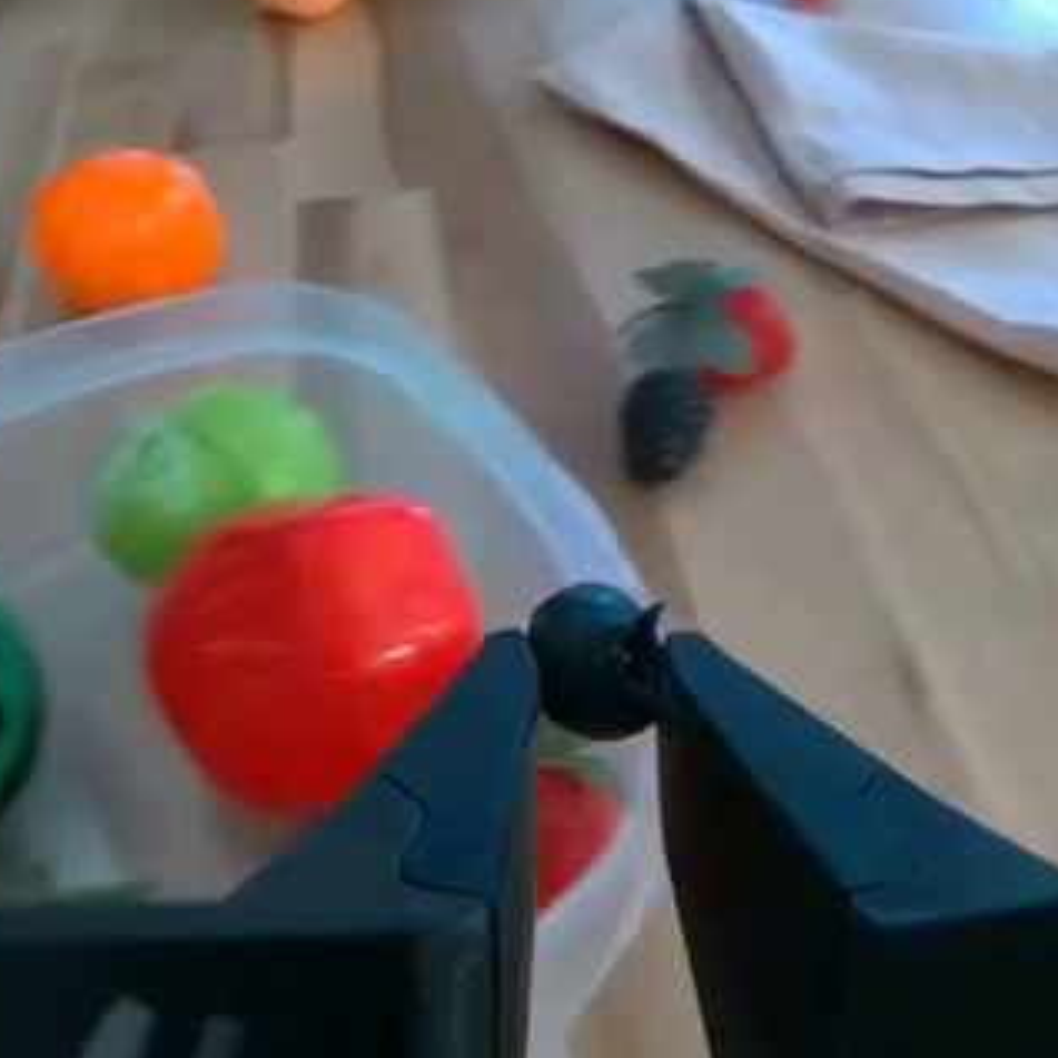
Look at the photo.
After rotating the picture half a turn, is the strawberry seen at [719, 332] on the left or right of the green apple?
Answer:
left
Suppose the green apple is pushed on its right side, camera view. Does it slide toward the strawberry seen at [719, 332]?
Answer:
no
